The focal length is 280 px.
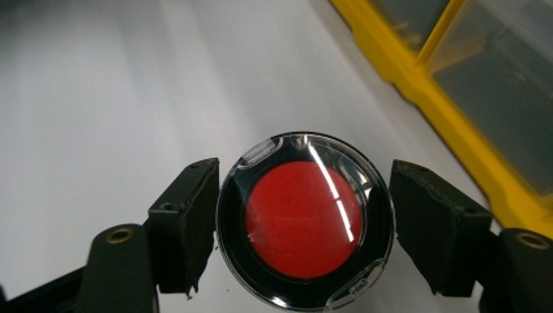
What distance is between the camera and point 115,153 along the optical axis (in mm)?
205

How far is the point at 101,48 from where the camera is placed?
0.249 metres

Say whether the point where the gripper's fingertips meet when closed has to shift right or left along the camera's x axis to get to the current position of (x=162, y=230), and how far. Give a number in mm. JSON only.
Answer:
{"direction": "left", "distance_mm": 35}

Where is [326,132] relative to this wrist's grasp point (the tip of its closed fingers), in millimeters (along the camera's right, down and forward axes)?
(28, -24, 97)

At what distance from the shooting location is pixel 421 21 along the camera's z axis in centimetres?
18.9

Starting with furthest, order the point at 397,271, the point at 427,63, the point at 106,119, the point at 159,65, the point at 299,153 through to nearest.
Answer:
the point at 159,65, the point at 106,119, the point at 427,63, the point at 397,271, the point at 299,153

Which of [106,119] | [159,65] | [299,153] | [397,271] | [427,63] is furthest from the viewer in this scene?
[159,65]

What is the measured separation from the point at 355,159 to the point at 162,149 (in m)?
0.161

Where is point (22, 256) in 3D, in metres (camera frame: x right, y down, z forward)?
(-0.158, 0.062, 0.176)

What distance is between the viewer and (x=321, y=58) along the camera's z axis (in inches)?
9.45

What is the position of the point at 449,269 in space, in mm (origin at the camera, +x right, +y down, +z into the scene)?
(42, 27, 68)

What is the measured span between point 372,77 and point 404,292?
158mm

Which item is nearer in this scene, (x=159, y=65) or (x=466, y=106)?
(x=466, y=106)

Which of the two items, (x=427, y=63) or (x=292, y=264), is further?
(x=427, y=63)

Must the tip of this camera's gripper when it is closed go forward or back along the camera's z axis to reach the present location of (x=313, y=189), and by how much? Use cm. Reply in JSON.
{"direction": "back", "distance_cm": 2.9}

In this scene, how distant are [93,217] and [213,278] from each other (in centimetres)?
9.1

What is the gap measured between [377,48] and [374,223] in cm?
18.3

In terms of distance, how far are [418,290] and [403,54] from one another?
160mm

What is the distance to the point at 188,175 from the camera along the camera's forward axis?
84 millimetres

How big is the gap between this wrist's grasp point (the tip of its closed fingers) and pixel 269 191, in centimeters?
3.1

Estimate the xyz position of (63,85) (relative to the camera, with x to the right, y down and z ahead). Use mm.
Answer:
(-176, -59, 233)

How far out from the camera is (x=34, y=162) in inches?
8.01

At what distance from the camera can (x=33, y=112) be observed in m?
0.222

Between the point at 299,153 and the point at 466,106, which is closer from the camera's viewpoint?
the point at 299,153

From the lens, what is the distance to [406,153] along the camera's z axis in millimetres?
201

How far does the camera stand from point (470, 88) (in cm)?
17.4

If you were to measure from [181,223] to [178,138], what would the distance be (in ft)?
0.510
